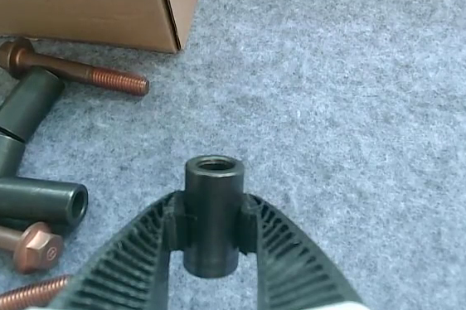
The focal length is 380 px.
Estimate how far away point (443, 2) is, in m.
0.203
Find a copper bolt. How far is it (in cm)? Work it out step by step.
Position in the image: (36, 247)
Opposite edges: (23, 232), (25, 273)
Span in the image = √((25 - 23)² + (273 - 232)²) = 41 px
True span ≈ 1.5 cm
Distance from the camera = focal length · true span / span in the image = 380 · 1.5 / 41 = 13.9 cm
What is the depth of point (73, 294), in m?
0.080
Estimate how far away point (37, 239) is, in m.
0.140
